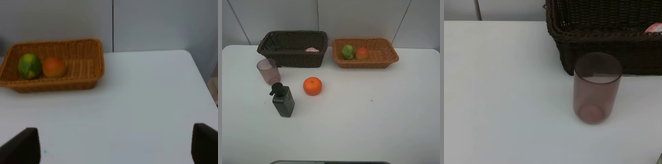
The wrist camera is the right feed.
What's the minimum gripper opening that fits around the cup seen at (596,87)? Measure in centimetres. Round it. Somewhere near 6 centimetres.
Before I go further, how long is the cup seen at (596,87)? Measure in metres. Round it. around 0.11 metres
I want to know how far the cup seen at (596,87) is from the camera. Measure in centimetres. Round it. Roughly 40 centimetres.
